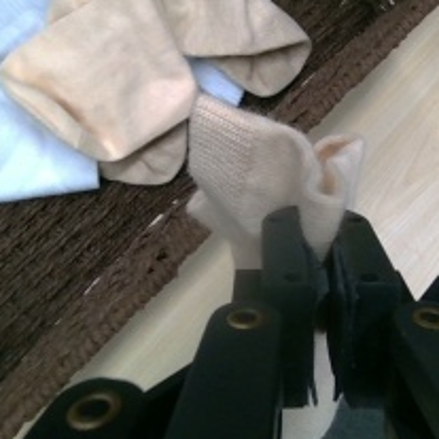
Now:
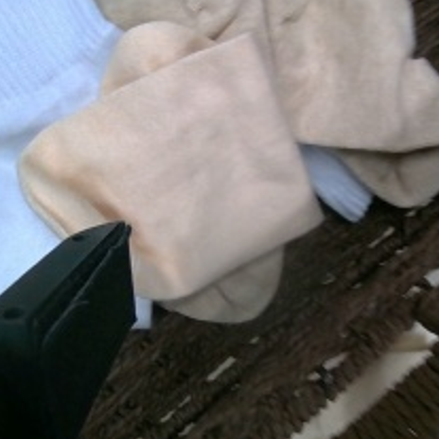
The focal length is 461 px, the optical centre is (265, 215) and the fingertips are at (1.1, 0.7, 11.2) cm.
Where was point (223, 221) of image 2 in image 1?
[139, 106]
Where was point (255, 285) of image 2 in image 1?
[168, 156]
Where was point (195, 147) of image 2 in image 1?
[113, 56]
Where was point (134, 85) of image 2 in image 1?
[68, 17]
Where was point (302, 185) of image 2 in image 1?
[189, 80]
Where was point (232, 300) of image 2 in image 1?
[153, 168]
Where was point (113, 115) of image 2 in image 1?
[57, 38]
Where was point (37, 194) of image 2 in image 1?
[12, 90]
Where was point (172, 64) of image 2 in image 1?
[91, 1]
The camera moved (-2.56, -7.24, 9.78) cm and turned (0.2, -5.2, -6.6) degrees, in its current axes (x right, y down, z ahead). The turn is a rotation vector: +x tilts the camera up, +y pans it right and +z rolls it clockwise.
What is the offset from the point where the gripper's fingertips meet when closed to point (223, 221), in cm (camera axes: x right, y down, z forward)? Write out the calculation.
In image 1: (139, 106)
Lens distortion: small
Corrected for the turn = (139, 106) rotated by (-0.2, 5.2, 6.6) degrees = (196, 99)
Disparity in y = 99 - 221 = -122 px
Pixels from centre = 99 - 215 = -116 px
Depth = (focal length * move down - pixels from centre * move ahead) / disparity = (461 * (-7.24) - (-116) * 9.78) / (-122) = (-3337.64 - (-1134.48)) / (-122) = -2203.16 / (-122) = 18.1 cm
Right of the camera = (x - centre x) * depth / focal length = (223 - 265) * 18.1 / 461 = -1.6 cm
Down from the camera = (y - centre y) * depth / focal length = (221 - 215) * 18.1 / 461 = 0.2 cm
Offset = (right, down, depth) - fingertips = (-1.6, 0.2, 18.1) - (1.1, 0.7, 11.2) = (-2.7, -0.5, 6.9) cm
If I closed now, would that point be between the fingertips? no
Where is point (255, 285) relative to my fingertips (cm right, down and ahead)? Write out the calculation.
In image 1: (168, 156)
Lens distortion: small
Corrected for the turn = (168, 156) rotated by (-0.2, 5.2, 6.6) degrees = (218, 150)
Disparity in y = 150 - 285 = -135 px
Pixels from centre = 150 - 215 = -65 px
Depth = (focal length * move down - pixels from centre * move ahead) / disparity = (461 * (-7.24) - (-65) * 9.78) / (-135) = (-3337.64 - (-635.7)) / (-135) = -2701.94 / (-135) = 20.0 cm
Right of the camera = (x - centre x) * depth / focal length = (255 - 265) * 20.0 / 461 = -0.4 cm
Down from the camera = (y - centre y) * depth / focal length = (285 - 215) * 20.0 / 461 = 3.0 cm
Offset = (right, down, depth) - fingertips = (-0.4, 3.0, 20.0) - (1.1, 0.7, 11.2) = (-1.5, 2.3, 8.8) cm
If I closed now, would that point be between the fingertips? no
